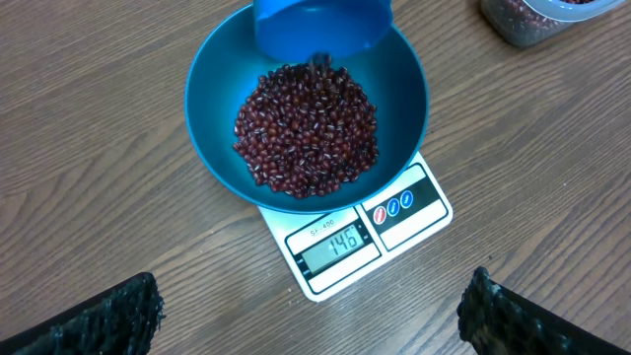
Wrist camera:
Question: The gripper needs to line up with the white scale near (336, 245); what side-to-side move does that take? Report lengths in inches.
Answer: Right 0.7 inches.

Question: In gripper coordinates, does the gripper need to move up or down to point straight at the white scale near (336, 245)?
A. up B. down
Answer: B. down

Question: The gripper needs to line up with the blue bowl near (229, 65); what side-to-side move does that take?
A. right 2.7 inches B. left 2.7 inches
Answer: B. left 2.7 inches

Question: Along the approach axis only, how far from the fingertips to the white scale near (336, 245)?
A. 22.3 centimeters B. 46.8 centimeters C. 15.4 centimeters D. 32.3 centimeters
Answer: C. 15.4 centimeters

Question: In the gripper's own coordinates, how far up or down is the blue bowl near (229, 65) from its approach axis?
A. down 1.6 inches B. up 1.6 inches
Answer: B. up 1.6 inches

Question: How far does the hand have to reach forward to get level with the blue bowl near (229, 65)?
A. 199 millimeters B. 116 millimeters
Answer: A. 199 millimeters

